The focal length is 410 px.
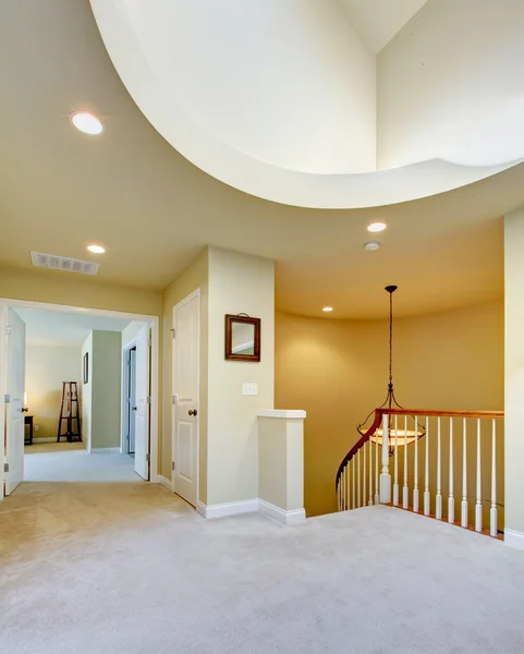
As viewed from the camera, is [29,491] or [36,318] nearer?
[29,491]

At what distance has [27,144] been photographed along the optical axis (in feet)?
7.25

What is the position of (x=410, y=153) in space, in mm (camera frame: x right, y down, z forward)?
(1163, -1364, 3186)

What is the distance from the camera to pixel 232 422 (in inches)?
144

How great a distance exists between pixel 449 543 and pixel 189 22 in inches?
155

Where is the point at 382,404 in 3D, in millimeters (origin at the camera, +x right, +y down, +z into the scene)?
(2092, 1347, 7020)

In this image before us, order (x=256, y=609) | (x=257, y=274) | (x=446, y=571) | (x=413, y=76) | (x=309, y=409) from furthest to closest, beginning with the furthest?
(x=309, y=409) → (x=257, y=274) → (x=413, y=76) → (x=446, y=571) → (x=256, y=609)

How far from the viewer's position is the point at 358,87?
11.3 feet

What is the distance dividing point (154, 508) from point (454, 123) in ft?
13.3

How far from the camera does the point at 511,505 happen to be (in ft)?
9.35

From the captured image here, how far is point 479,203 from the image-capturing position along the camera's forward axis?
288cm

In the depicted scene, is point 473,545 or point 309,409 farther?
point 309,409

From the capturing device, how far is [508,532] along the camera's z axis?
286 cm

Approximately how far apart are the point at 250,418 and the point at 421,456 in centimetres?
413

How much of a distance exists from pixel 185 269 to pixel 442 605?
11.4 feet

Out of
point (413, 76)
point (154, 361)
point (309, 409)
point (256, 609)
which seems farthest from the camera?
point (309, 409)

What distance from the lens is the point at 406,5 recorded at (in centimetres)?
324

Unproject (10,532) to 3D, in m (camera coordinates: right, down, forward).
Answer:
(-1.99, 1.62, 3.20)

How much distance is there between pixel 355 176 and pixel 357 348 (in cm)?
488

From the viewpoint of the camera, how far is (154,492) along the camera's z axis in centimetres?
443

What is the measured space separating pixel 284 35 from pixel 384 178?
1.31 m

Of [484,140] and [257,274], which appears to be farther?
[257,274]

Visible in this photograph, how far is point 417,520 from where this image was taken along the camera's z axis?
348 cm
